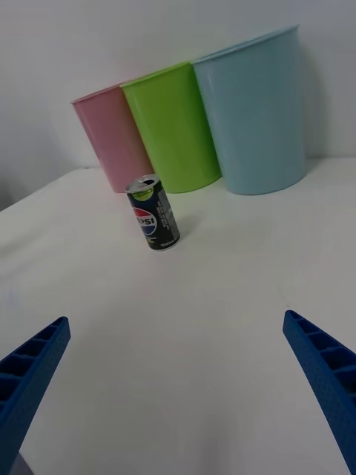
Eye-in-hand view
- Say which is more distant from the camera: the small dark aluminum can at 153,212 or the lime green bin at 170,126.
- The lime green bin.
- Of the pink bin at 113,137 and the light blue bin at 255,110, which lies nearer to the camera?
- The light blue bin.
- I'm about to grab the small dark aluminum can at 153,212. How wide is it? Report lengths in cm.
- 5.2 cm.
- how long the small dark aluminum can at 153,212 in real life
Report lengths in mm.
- 111 mm.
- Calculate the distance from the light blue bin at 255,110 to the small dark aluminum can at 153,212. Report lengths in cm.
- 21.2 cm.
